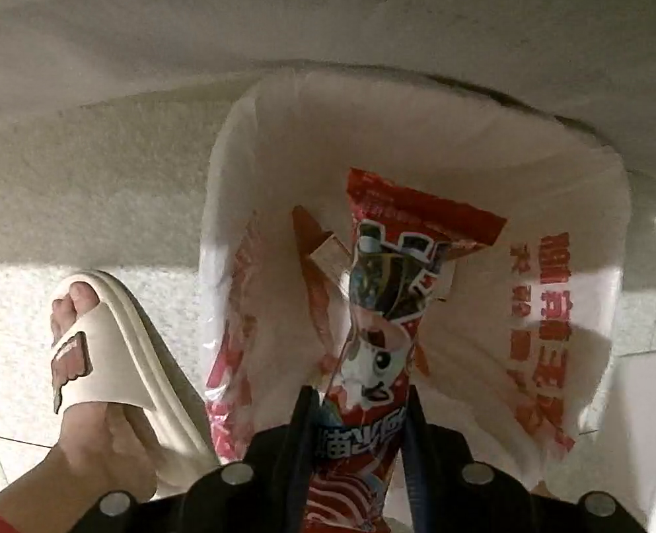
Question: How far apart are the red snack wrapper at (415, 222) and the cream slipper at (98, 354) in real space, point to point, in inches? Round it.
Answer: My estimate is 13in.

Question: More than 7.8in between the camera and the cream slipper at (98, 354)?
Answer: Yep.

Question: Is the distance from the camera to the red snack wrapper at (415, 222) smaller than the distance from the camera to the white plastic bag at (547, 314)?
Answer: Yep.

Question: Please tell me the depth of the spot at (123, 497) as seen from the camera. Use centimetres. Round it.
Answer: I'd say 6cm.

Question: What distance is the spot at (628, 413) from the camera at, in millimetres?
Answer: I'd estimate 496mm.

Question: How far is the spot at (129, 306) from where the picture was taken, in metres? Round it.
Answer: I'd say 0.36m.

